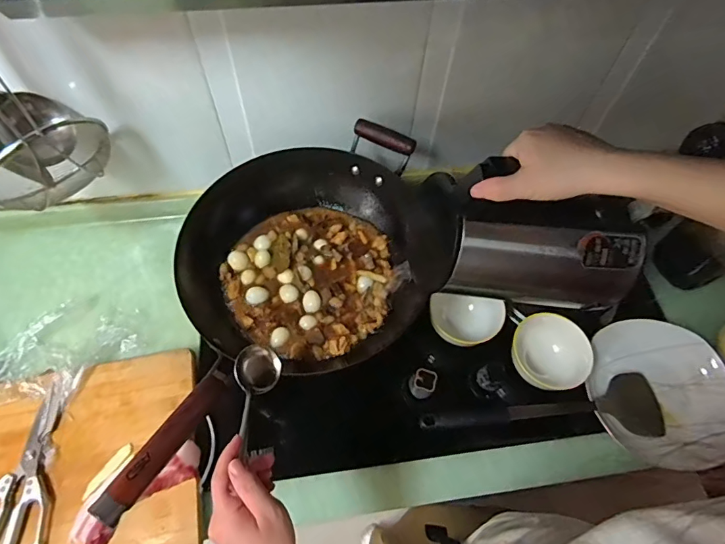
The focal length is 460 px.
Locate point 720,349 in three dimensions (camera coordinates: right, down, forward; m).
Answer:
(0.570, 0.123, 0.733)

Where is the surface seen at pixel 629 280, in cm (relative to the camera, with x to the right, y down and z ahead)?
(29.9, 0.9, 51.4)

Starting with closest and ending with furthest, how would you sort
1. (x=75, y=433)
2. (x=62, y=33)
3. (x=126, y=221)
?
(x=62, y=33) → (x=75, y=433) → (x=126, y=221)

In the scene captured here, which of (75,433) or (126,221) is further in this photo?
(126,221)

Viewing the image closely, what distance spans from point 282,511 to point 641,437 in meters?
0.541

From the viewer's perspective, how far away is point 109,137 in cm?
68.5

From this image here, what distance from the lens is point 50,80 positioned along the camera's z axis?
1.969ft

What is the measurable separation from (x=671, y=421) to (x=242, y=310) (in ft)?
2.222

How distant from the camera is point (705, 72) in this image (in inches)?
29.69

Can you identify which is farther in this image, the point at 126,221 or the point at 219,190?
the point at 126,221

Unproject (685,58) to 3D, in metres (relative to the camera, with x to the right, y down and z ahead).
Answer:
(0.541, -0.357, 0.769)

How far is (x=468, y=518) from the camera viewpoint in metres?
0.792

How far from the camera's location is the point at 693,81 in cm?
78.1

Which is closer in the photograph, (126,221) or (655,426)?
(655,426)

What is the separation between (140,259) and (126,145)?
0.198 meters

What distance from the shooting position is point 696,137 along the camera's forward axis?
72.5 cm

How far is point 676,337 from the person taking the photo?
2.386ft

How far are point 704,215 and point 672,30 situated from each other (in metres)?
0.585

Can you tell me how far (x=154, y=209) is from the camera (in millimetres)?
820

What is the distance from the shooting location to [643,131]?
913 mm

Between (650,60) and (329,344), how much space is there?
0.751 metres

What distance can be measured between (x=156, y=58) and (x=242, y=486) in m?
0.520

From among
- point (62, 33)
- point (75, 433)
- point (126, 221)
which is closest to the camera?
point (62, 33)
